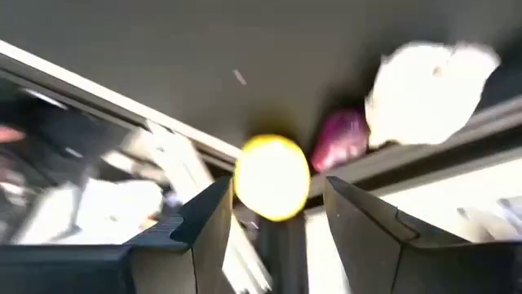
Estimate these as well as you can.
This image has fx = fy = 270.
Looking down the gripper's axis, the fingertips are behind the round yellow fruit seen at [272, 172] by 69 millimetres.
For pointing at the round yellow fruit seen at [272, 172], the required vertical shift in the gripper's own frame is down.
